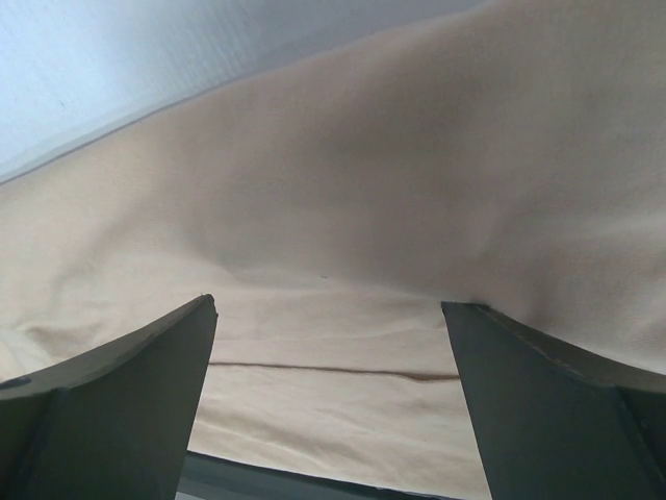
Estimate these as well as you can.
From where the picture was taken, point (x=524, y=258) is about 0.12 m away.
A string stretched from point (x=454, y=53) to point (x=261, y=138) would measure 0.06 m.
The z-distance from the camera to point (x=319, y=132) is 0.12 m.
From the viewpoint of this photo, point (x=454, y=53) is 0.09 m away.
